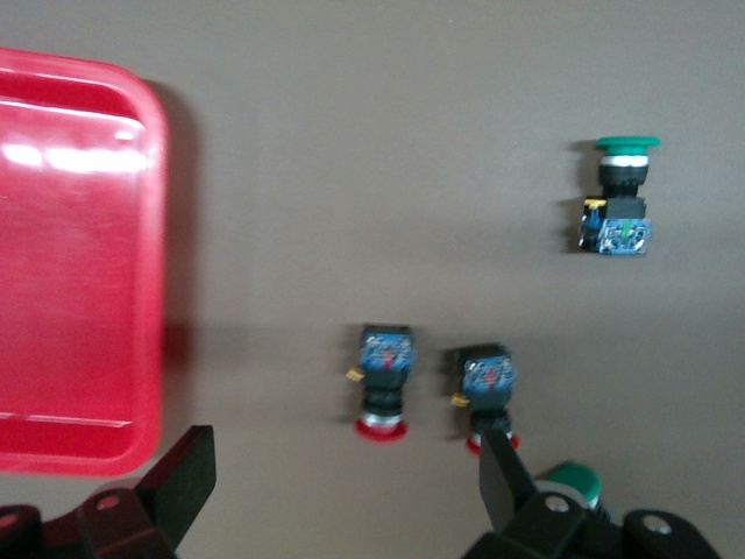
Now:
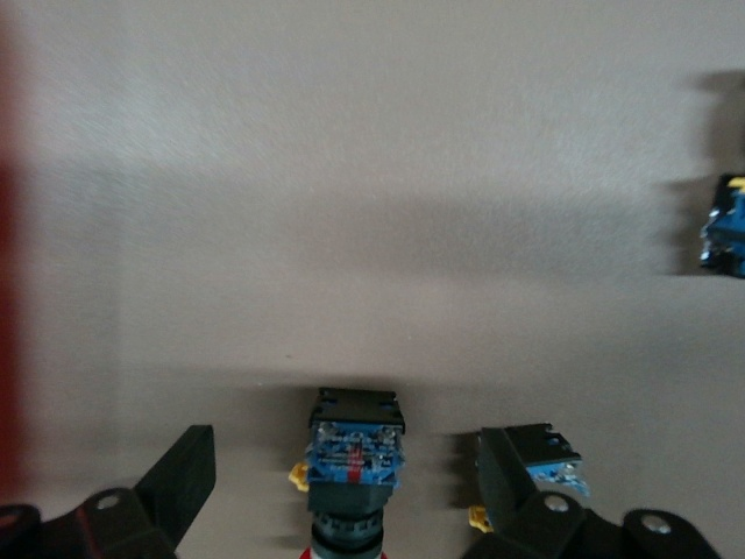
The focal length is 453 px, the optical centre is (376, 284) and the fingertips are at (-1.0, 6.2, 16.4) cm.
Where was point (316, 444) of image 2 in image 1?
[366, 347]
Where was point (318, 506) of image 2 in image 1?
[367, 383]
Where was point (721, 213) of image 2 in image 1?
[586, 218]
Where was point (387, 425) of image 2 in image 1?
[406, 335]
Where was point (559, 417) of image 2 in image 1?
[504, 337]
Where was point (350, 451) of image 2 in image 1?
[385, 350]
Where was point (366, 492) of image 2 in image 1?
[393, 375]
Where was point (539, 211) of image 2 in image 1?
[487, 218]
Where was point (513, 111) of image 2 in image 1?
[470, 164]
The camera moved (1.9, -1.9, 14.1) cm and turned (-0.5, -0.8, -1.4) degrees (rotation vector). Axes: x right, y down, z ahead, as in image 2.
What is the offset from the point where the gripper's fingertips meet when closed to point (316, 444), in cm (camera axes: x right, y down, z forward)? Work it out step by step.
Same point in image 1: (366, 347)
Lens distortion: small
Without the rotation = (366, 347) rotated by (0.5, 0.8, 1.4) degrees = (371, 343)
Disparity in y = 343 - 444 = -101 px
Pixels from centre = 343 - 284 = 59 px
Depth = (focal length · move down - pixels from centre · move ahead) / disparity = (453 · (-1.9) - 59 · 14.1) / (-101) = (-860.7 - 831.9) / (-101) = -1692.6 / (-101) = 16.8 cm
Right of the camera = (x - centre x) · depth / focal length = (316 - 376) · 16.8 / 453 = -2.2 cm
Down from the camera = (y - centre y) · depth / focal length = (444 - 284) · 16.8 / 453 = 5.9 cm
From the fingertips = (right, down, depth) - fingertips = (-2.2, 5.9, 16.8) - (-1.0, 6.2, 16.4) = (-1.2, -0.3, 0.4) cm
Would the fingertips close on that exact spot? yes
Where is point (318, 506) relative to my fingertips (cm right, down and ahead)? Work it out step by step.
Same point in image 1: (367, 383)
Lens distortion: small
Without the rotation = (367, 383) rotated by (0.5, 0.8, 1.4) degrees = (371, 379)
Disparity in y = 379 - 506 = -127 px
Pixels from centre = 379 - 284 = 95 px
Depth = (focal length · move down - pixels from centre · move ahead) / disparity = (453 · (-1.9) - 95 · 14.1) / (-127) = (-860.7 - 1339.5) / (-127) = -2200.2 / (-127) = 17.3 cm
Right of the camera = (x - centre x) · depth / focal length = (318 - 376) · 17.3 / 453 = -2.2 cm
Down from the camera = (y - centre y) · depth / focal length = (506 - 284) · 17.3 / 453 = 8.5 cm
From the fingertips = (right, down, depth) - fingertips = (-2.2, 8.5, 17.3) - (-1.0, 6.2, 16.4) = (-1.2, 2.3, 0.9) cm
Would the fingertips close on that exact spot? no
